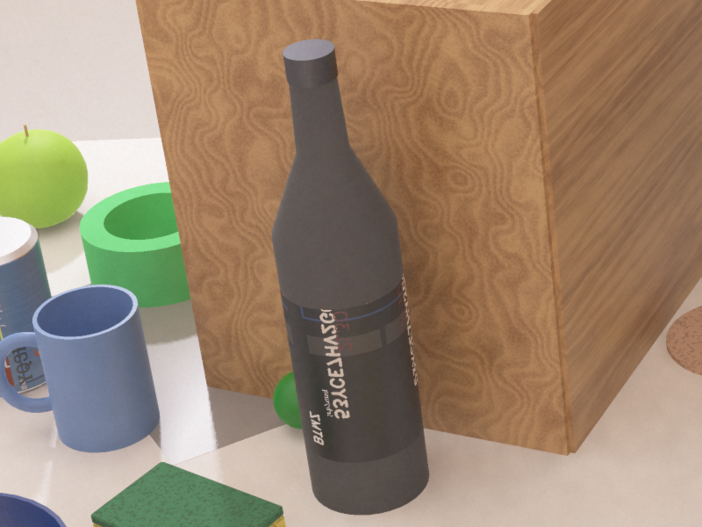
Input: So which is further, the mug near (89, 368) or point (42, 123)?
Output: point (42, 123)
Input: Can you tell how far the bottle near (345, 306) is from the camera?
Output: 1.24 m
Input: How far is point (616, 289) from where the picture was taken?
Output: 1.37 m
